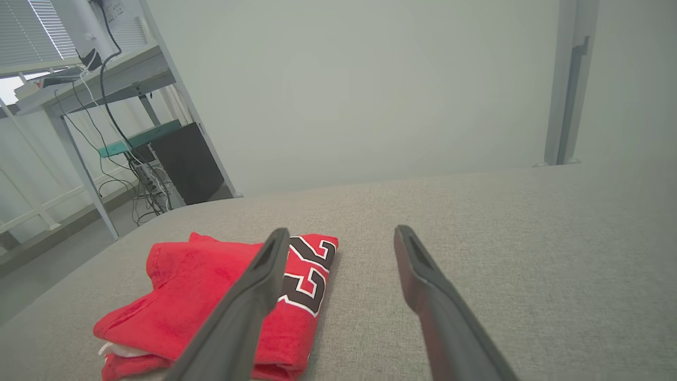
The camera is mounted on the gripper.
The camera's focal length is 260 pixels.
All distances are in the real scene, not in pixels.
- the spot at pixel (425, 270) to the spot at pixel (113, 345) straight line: 11 inches
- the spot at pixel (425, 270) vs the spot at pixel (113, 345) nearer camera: the spot at pixel (425, 270)
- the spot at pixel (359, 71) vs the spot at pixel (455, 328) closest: the spot at pixel (455, 328)
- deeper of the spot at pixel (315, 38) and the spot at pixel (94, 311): the spot at pixel (315, 38)
